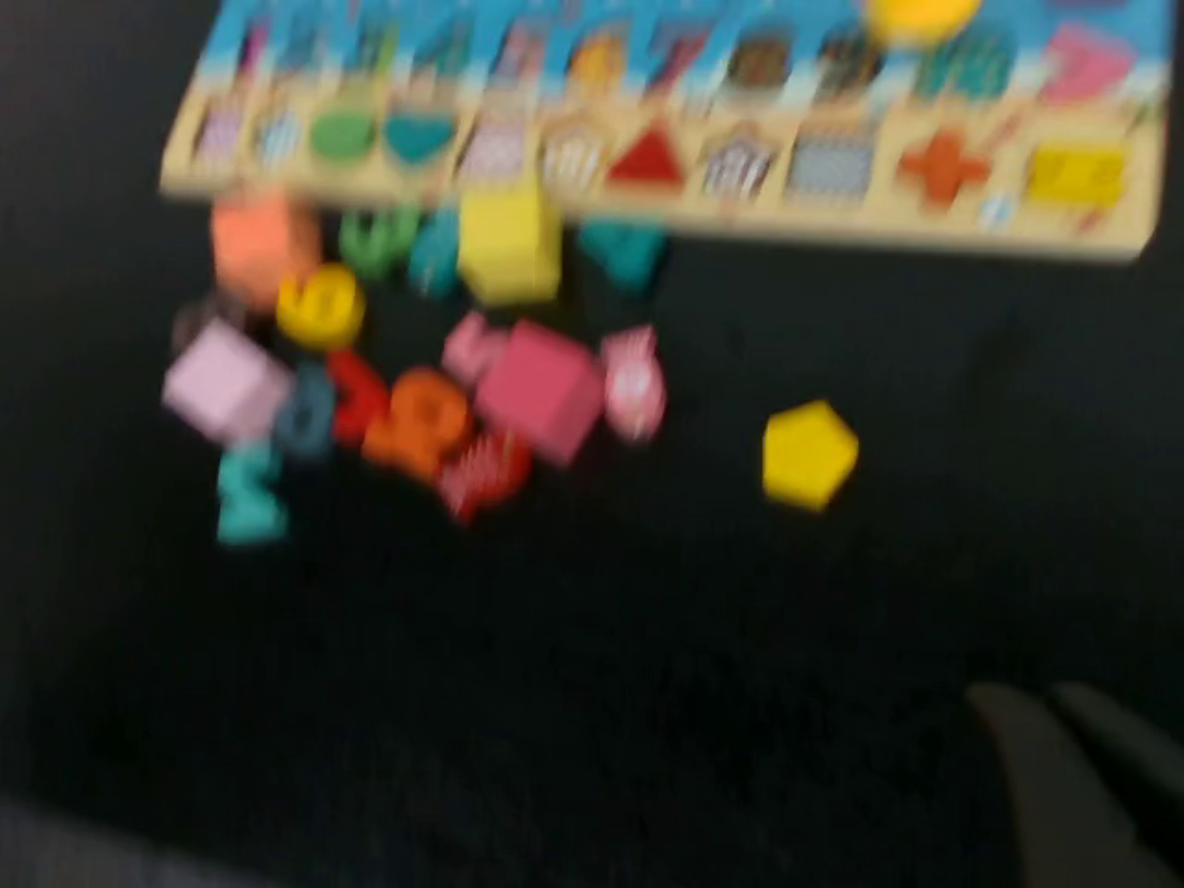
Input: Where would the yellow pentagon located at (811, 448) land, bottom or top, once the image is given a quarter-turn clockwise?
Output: bottom
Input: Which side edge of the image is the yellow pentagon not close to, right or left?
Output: left
